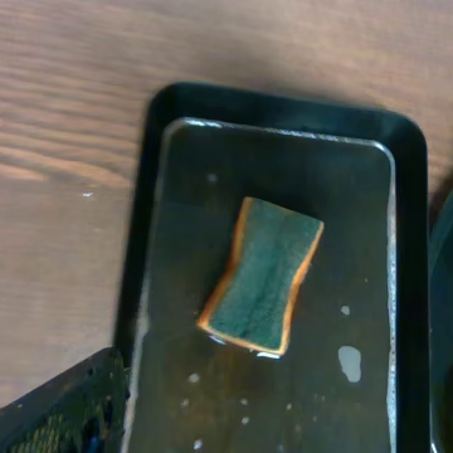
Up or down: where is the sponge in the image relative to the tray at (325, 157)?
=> down
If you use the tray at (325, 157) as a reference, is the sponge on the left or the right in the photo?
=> left
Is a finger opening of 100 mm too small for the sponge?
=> no
